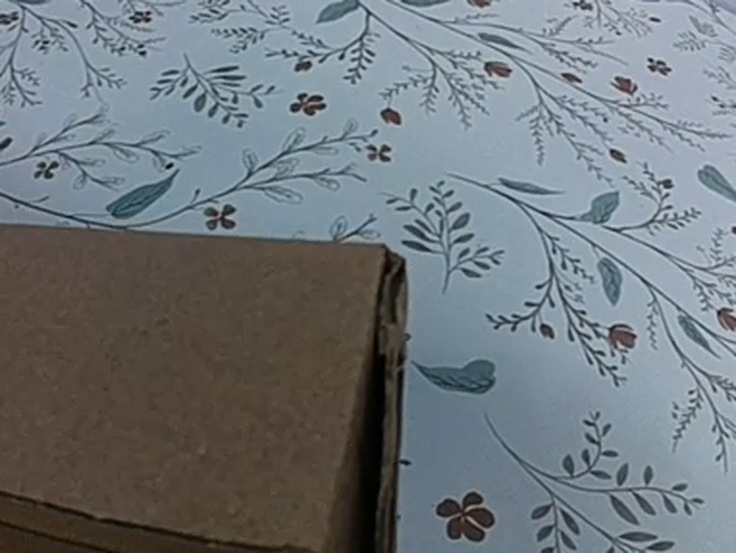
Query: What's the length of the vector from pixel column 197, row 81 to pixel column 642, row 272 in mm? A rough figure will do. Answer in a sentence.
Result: The distance is about 224 mm.
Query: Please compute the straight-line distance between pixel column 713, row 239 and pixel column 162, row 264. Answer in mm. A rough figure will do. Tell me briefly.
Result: approx 262 mm
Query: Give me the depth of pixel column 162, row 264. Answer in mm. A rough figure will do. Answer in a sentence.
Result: I'd say 83 mm.
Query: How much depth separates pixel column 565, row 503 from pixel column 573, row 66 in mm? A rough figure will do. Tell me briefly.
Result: Estimated 146 mm.
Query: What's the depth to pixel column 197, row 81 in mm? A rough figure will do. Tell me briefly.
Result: Close to 306 mm.
